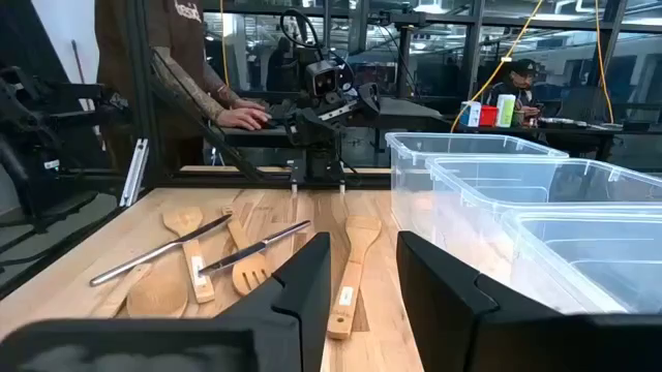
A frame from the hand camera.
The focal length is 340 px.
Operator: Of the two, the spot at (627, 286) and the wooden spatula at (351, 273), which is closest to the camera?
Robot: The spot at (627, 286) is in front.
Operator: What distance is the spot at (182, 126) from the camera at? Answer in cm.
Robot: Roughly 79.2 centimetres from the viewpoint.
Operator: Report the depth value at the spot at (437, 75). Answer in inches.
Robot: Looks like 151.7 inches.
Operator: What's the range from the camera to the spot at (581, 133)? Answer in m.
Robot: The spot at (581, 133) sits about 2.648 metres away.
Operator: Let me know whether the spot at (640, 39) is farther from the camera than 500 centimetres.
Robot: no
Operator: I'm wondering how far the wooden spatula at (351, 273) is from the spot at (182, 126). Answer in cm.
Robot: Roughly 58.1 centimetres in a straight line.
